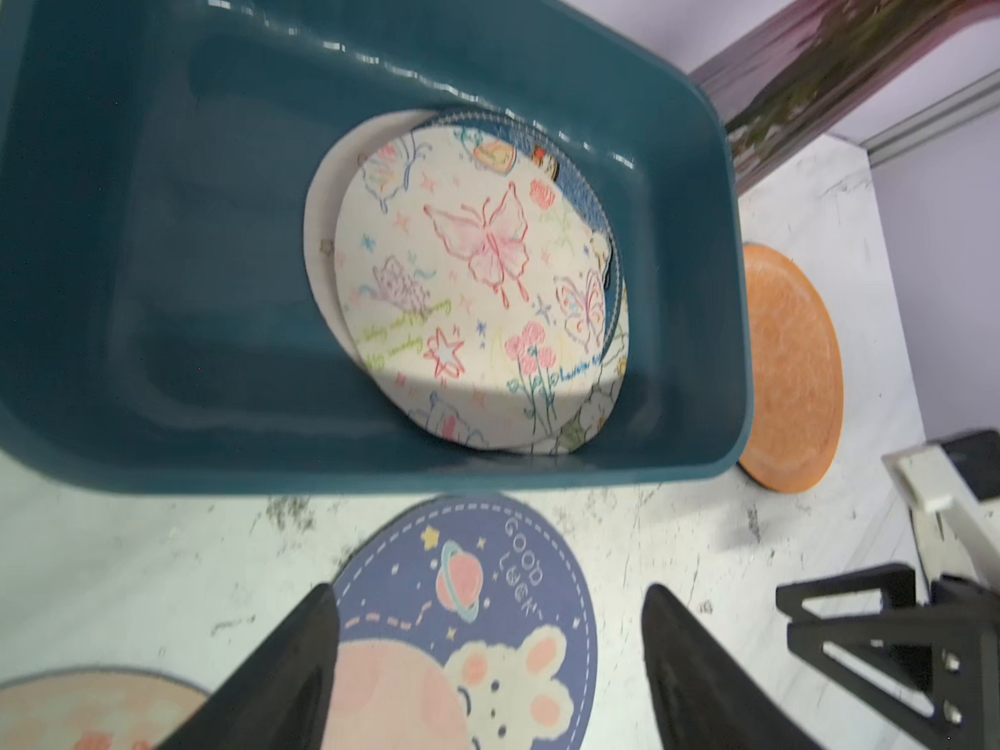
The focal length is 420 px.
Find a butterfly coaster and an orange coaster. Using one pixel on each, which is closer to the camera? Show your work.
Butterfly coaster: at (462, 238), depth ~ 24.6 cm
Orange coaster: at (787, 457), depth ~ 37.1 cm
Depths: 24.6 < 37.1
Closer to the camera: butterfly coaster
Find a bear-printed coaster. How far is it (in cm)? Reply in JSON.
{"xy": [466, 665], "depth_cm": 22.9}
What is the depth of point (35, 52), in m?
0.14
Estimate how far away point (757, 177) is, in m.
0.32
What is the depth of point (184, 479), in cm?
13.1
